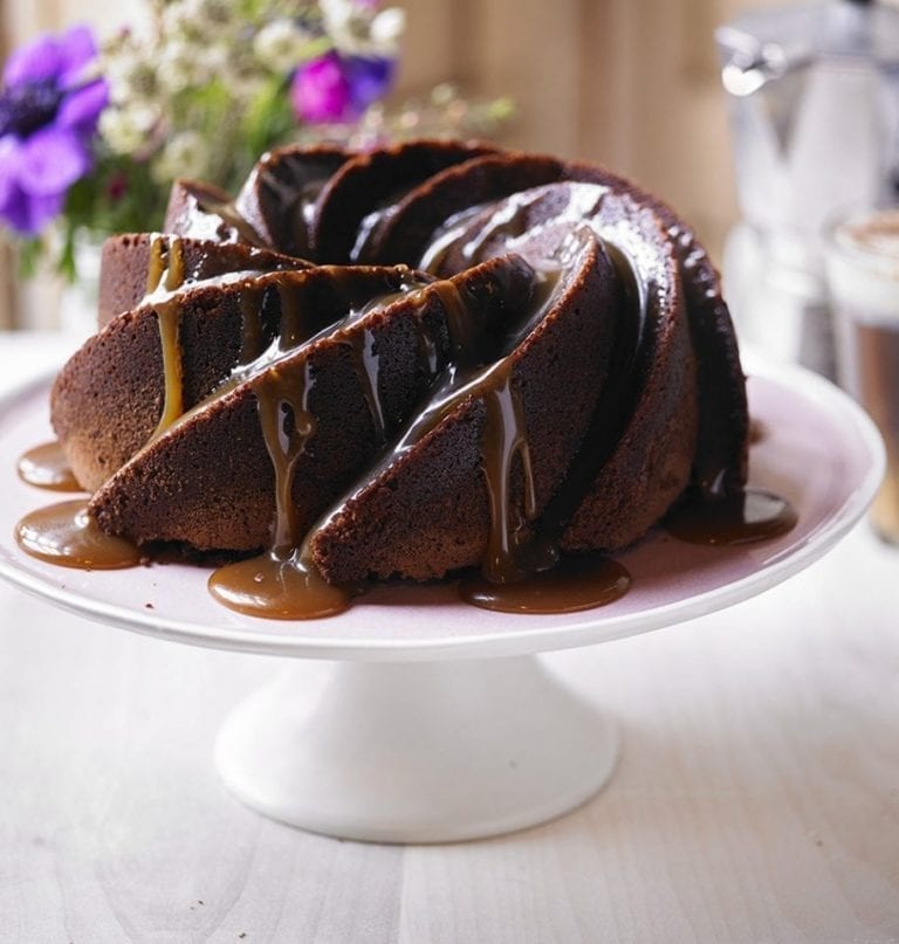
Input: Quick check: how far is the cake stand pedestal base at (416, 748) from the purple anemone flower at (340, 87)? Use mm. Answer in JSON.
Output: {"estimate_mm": 392}
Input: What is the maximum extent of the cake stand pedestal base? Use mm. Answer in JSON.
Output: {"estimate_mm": 143}
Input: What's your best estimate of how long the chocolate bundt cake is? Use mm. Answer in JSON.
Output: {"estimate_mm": 220}
